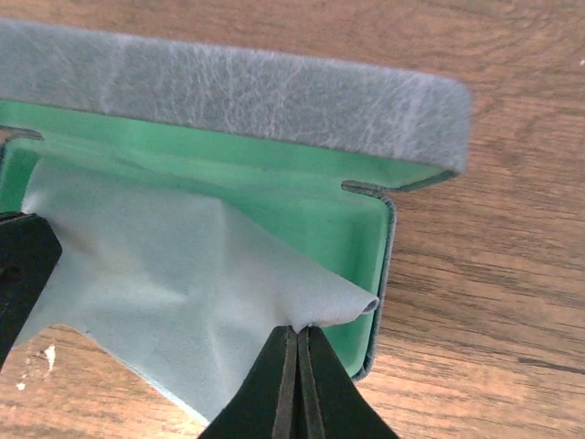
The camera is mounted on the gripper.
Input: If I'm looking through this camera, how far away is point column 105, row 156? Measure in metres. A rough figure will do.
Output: 0.14 m.
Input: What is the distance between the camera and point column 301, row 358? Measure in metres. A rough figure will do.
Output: 0.08 m.
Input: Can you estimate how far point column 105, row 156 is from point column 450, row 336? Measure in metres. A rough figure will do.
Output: 0.15 m.
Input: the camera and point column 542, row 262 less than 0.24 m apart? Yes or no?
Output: Yes.
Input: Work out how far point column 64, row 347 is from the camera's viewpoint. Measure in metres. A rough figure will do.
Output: 0.15 m.
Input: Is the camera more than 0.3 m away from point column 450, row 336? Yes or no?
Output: No.
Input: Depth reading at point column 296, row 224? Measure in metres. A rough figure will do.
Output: 0.14 m.
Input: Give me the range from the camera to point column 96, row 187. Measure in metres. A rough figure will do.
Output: 0.13 m.
